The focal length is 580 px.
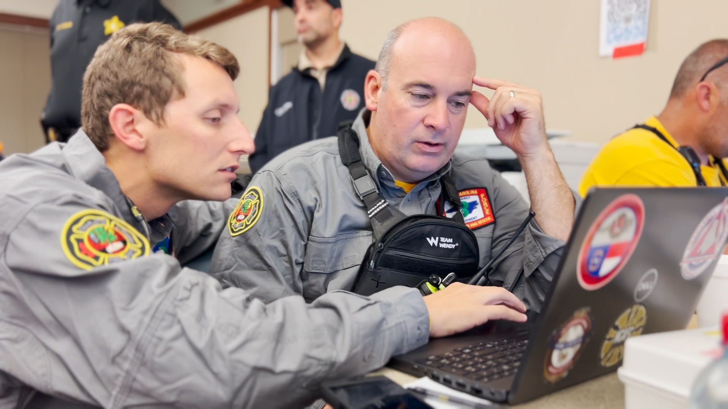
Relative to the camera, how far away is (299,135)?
8.43 feet

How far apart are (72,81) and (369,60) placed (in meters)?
1.31

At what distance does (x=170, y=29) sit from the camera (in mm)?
1109

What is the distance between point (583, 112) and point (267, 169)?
173 centimetres

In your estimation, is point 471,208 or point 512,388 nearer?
point 512,388

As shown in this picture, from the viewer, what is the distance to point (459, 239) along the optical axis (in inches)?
47.5

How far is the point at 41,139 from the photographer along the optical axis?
682 cm

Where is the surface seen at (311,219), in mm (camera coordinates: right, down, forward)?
(-113, 33, 1233)

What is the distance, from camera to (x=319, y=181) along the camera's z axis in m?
1.26

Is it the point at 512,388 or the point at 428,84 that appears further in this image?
the point at 428,84

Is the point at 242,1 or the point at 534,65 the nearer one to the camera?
the point at 534,65

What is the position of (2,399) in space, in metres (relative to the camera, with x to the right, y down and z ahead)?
(-0.50, 0.27, 0.81)

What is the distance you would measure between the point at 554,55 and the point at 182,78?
202 cm

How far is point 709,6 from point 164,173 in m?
2.07

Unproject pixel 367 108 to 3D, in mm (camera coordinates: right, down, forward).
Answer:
(10, -242, 1456)

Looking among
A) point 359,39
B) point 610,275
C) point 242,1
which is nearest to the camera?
point 610,275

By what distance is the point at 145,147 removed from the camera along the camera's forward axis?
1.01 metres

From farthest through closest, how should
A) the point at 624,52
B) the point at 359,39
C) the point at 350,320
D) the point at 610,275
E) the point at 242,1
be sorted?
the point at 242,1, the point at 359,39, the point at 624,52, the point at 350,320, the point at 610,275

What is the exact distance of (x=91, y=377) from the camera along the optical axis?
28.2 inches

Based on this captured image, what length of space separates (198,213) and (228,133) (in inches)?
13.9

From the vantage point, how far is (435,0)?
313 cm

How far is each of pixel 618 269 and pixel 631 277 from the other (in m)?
0.04

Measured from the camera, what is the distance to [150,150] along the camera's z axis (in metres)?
1.01
